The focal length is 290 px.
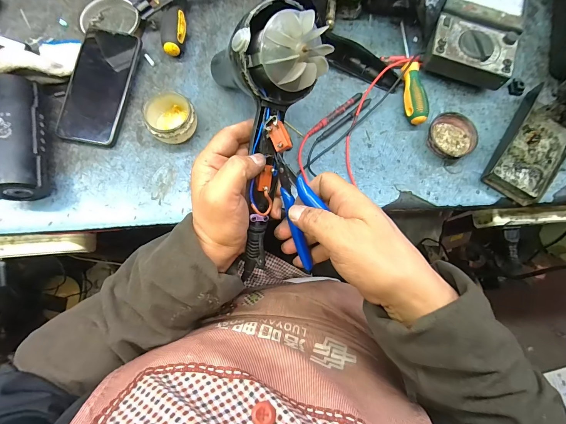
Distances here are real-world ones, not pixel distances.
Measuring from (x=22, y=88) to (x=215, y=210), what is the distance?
1.059ft

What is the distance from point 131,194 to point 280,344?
260 millimetres

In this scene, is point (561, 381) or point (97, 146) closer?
point (97, 146)

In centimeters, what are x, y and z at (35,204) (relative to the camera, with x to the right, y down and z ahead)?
(-31.6, -1.0, 36.6)

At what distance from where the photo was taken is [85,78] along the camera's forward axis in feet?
1.258

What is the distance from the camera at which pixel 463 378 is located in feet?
0.744

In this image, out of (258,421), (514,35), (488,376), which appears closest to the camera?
(258,421)

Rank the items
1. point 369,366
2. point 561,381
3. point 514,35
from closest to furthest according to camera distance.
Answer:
point 369,366 → point 514,35 → point 561,381

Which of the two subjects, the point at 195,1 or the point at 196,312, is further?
the point at 195,1

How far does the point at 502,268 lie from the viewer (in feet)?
3.702

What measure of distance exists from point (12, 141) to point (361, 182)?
42.6 centimetres

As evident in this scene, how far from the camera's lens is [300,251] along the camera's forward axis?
12.08 inches

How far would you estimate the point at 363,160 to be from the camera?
387 mm

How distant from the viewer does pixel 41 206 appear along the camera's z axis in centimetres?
36.5

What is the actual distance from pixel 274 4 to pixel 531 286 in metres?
1.352

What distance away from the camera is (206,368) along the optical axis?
0.738 feet

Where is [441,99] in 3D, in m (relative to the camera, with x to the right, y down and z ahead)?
(0.228, -0.163, 0.413)

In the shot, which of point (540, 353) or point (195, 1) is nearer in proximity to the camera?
point (195, 1)

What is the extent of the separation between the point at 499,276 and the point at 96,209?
53.93 inches

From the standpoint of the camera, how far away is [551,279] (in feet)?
3.721

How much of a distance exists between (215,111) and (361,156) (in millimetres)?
214

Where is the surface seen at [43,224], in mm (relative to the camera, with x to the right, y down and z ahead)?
(-300, 16, 359)

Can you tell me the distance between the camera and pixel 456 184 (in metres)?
0.383
